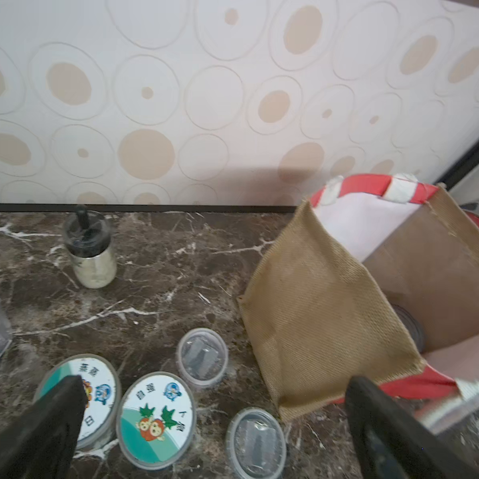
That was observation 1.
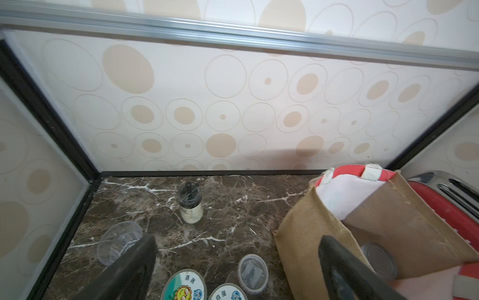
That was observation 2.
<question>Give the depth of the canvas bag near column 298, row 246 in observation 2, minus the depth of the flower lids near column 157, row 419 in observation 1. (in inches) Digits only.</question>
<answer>3.4</answer>
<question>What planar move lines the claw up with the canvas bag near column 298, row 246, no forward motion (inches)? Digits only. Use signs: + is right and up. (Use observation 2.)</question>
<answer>[+5.3, -10.0]</answer>
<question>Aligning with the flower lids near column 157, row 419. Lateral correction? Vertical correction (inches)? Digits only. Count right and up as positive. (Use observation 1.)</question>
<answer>[-2.4, -7.8]</answer>
